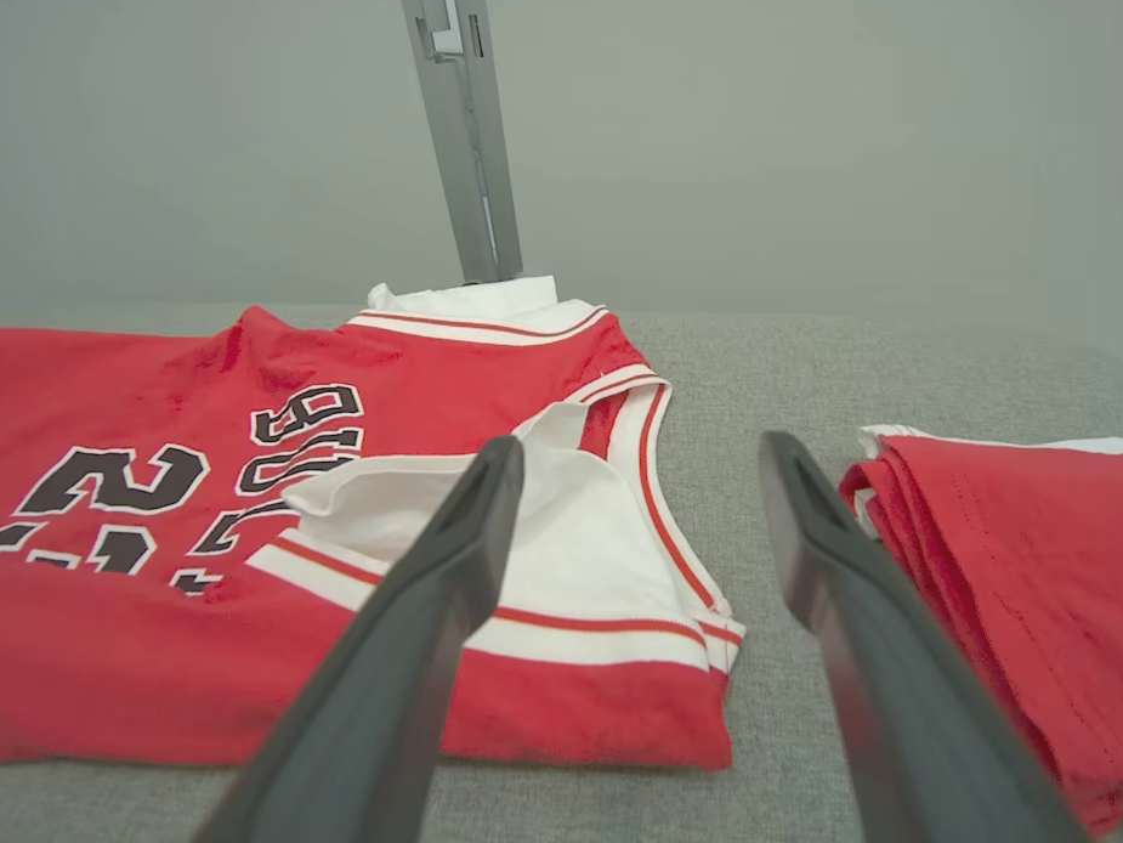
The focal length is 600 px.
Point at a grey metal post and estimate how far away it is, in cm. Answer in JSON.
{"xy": [463, 126], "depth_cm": 56.3}
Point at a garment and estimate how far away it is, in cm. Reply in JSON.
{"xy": [206, 514], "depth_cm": 24.1}
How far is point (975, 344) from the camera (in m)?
0.343
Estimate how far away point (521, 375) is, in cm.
31.1
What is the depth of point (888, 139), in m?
0.524
